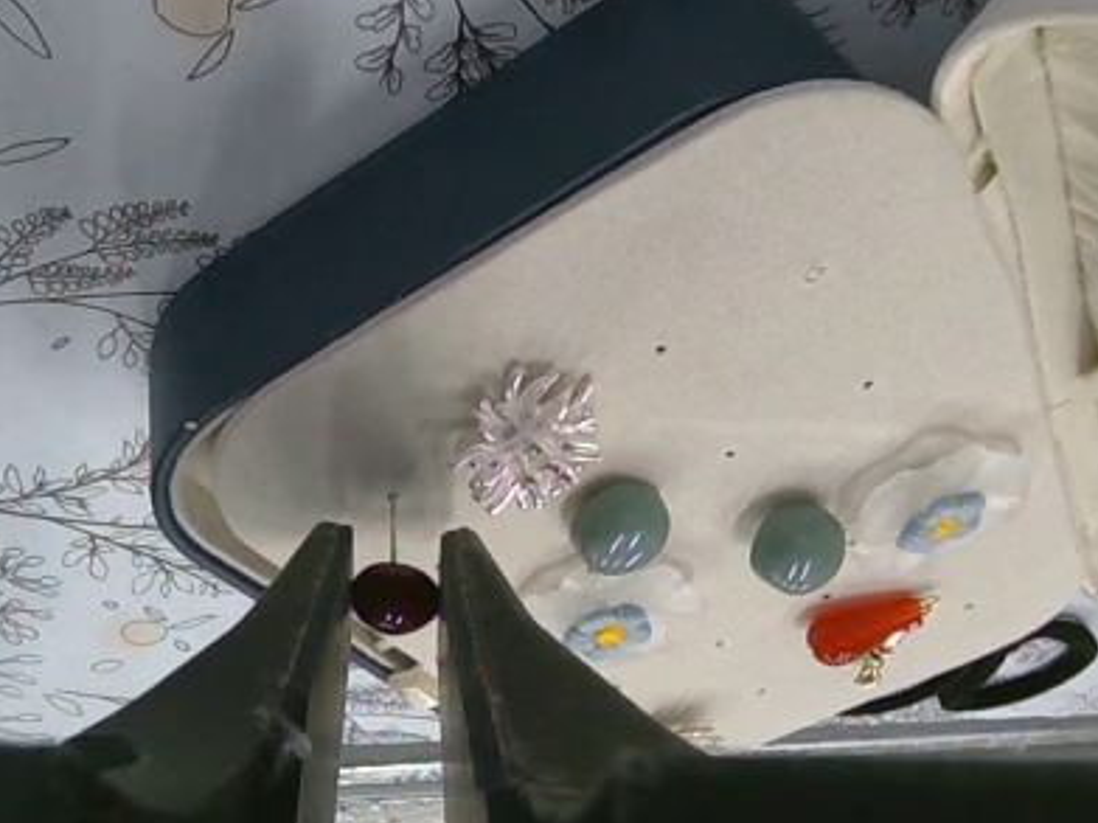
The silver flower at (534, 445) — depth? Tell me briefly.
Looks like 14.4 cm.

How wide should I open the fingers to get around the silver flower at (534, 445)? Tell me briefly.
Roughly 2.2 cm.

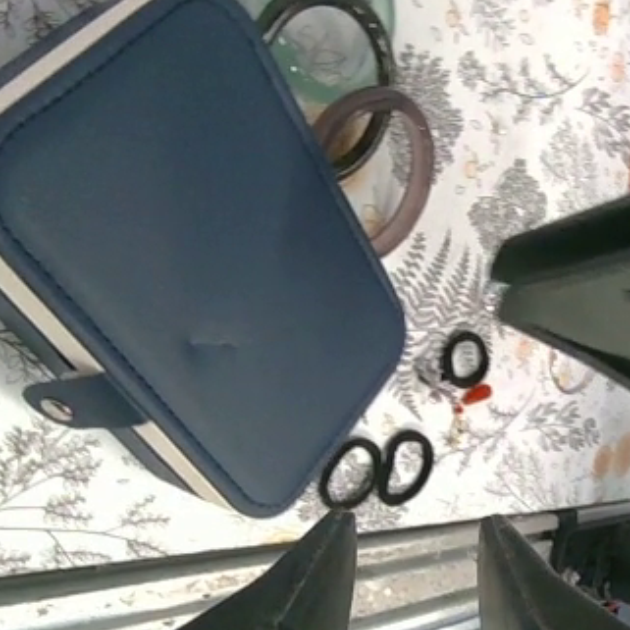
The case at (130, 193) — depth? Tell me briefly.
Looks like 21.3 cm.

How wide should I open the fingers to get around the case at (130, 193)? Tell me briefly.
Roughly 11.4 cm.

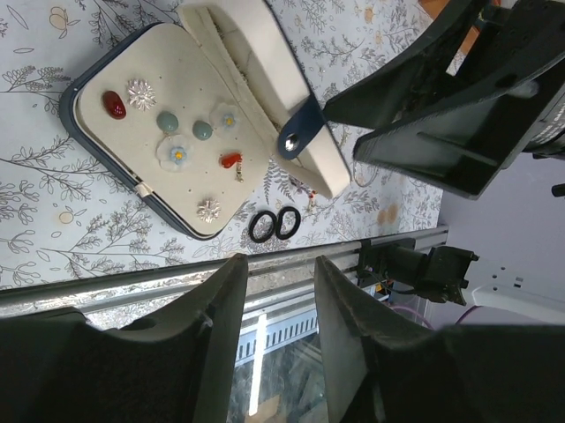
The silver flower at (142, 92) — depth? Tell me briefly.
Looks like 23.8 cm.

